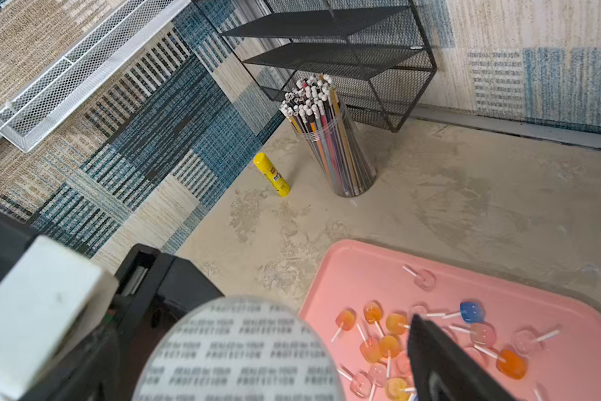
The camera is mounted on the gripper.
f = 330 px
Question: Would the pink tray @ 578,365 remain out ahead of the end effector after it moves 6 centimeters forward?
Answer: yes

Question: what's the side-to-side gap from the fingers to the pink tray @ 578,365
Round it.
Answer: 28 centimeters right

